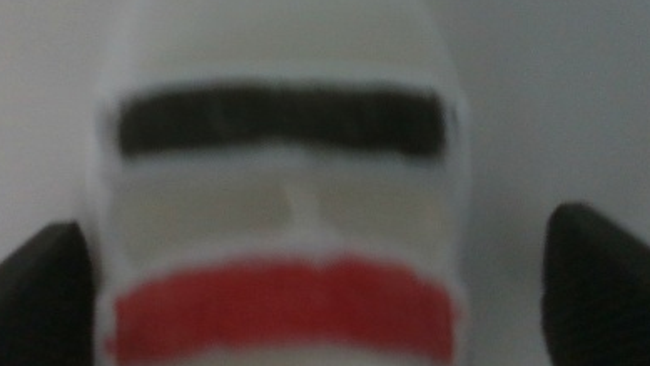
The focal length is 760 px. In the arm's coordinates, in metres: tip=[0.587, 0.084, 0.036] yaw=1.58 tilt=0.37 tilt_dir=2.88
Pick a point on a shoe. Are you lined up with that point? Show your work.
Shoe: at (279, 203)
Spot straight below the gripper: (323, 276)
Error right in the image ≈ -0.009 m
Error up in the image ≈ 0.016 m
Image right, in the arm's axes = (cos(yaw), sin(yaw)) = (cos(1.58), sin(1.58)) = (-0.009, 1.000)
Image up, in the arm's axes = (-sin(yaw), cos(yaw)) = (-1.000, -0.009)
Move = error right * image right + error up * image up = -0.009 * (-0.009, 1.000) + 0.016 * (-1.000, -0.009) = (-0.016, -0.009) m
Target = tip + move = (0.587, 0.084) + (-0.016, -0.009) = (0.571, 0.075) m
Distance to move = sqrt((-0.016)^2 + (-0.009)^2) = 0.018 m
Lined up (within 0.02 m)? 0.018 < 0.02, so yes
